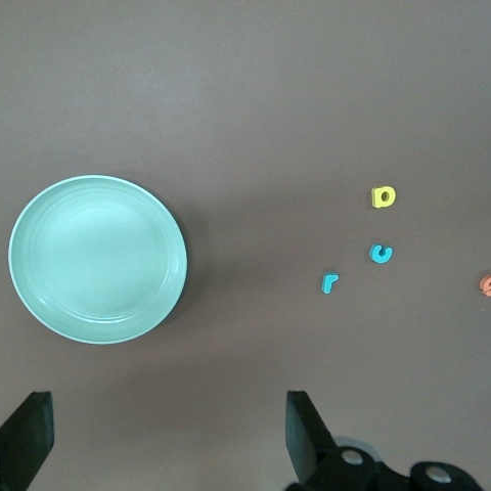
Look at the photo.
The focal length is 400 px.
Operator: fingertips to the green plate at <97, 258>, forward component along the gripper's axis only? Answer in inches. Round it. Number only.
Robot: 12
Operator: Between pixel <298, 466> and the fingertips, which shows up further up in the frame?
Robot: the fingertips
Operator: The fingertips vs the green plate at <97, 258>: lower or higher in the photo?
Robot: lower
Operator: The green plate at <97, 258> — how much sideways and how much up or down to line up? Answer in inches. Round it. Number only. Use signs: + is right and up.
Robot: [-4, 1]
